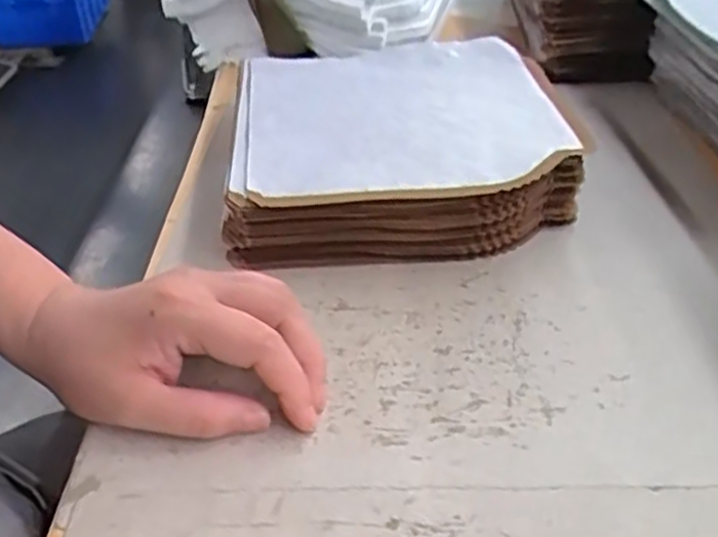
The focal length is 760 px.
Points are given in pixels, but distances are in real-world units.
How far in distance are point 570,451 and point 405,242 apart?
0.549 feet

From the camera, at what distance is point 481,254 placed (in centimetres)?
46.0

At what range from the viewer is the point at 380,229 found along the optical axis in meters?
0.45

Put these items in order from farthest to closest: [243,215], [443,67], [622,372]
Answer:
1. [443,67]
2. [243,215]
3. [622,372]

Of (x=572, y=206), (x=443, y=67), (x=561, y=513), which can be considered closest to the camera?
(x=561, y=513)

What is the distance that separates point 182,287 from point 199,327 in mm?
23

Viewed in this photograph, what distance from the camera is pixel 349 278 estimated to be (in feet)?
1.45

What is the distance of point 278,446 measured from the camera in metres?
0.34

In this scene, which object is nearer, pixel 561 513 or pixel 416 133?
pixel 561 513

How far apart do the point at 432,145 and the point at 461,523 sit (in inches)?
10.28

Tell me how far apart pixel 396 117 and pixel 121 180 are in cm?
193.4

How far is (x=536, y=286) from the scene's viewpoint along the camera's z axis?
0.43m

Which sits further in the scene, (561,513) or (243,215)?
(243,215)

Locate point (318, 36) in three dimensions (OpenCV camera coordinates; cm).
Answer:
(-3.7, -21.1, 69.2)

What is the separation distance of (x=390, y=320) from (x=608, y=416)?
120mm

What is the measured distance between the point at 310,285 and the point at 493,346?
10.8 cm

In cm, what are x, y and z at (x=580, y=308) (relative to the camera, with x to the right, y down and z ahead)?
(11.9, 2.2, 41.1)

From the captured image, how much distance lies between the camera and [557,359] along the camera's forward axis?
15.17 inches

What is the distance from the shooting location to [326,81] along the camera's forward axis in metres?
0.59

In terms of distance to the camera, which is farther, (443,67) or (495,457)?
(443,67)

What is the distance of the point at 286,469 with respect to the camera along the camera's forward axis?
325 mm

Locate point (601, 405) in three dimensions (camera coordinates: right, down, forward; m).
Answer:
(0.114, 0.064, 0.357)

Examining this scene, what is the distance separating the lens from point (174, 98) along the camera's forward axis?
2.39m
